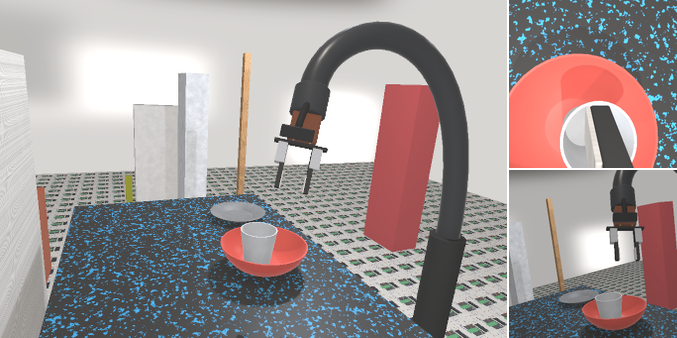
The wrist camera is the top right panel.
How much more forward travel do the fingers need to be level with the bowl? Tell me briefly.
Still 16.4 centimetres.
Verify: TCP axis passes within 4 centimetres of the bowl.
no
